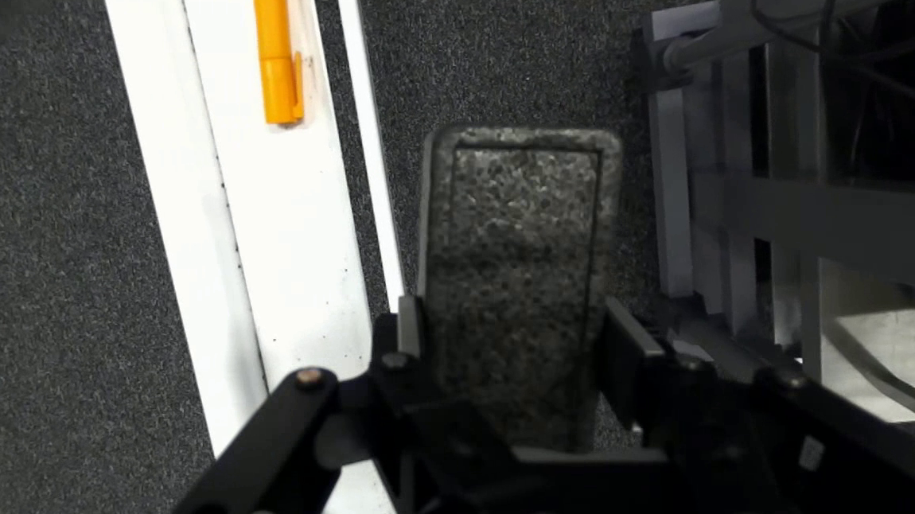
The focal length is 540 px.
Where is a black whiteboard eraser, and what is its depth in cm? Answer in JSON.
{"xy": [521, 255], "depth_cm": 15.0}
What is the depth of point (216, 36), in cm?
27.2
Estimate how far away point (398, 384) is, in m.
0.12
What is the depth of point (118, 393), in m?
1.22
